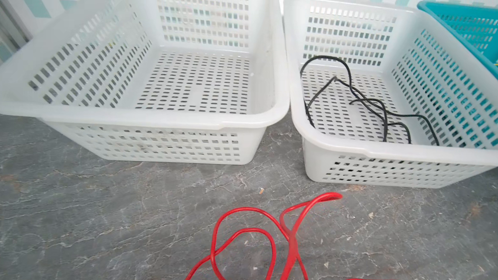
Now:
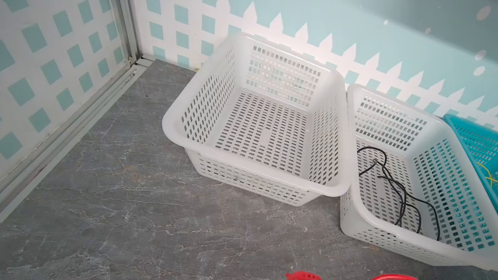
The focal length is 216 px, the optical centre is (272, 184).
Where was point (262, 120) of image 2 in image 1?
[191, 76]
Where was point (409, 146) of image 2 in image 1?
[382, 57]
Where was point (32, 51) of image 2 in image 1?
out of view
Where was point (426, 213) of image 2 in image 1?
[418, 127]
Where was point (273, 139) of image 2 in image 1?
[207, 94]
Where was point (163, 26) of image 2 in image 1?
[43, 1]
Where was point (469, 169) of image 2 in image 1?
[461, 52]
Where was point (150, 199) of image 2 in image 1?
[38, 209]
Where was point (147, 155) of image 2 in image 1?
[34, 155]
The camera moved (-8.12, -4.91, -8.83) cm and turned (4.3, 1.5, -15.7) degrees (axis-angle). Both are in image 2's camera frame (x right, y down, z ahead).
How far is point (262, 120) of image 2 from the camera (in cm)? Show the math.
Match in image 1: (191, 76)
Lens distortion: small, but non-square pixels can throw off triangulation
Depth ≈ 48.1 cm
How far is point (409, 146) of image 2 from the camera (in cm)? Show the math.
Match in image 1: (382, 57)
Lens distortion: small, but non-square pixels can throw off triangulation
Depth ≈ 54.7 cm
